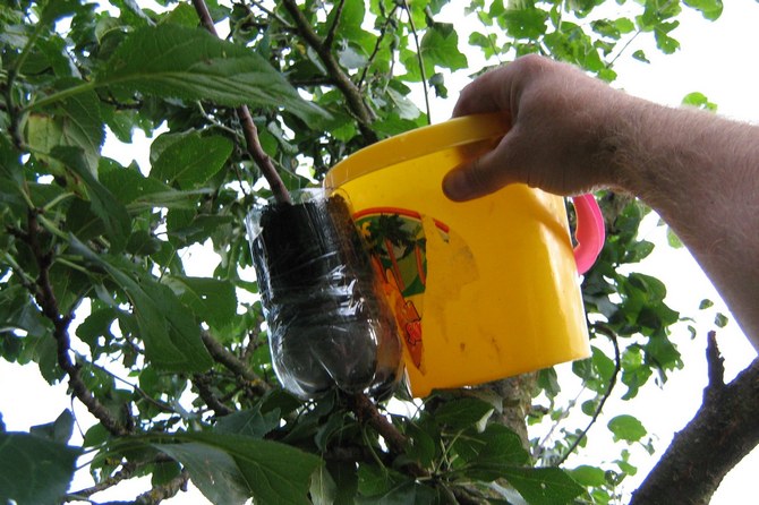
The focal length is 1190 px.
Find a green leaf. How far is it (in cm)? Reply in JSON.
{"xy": [199, 70], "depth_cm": 54.4}
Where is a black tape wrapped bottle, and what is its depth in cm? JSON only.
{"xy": [322, 298], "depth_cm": 74.4}
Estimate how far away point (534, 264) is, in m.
0.780
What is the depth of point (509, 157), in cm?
73.7
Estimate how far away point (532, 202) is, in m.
0.790
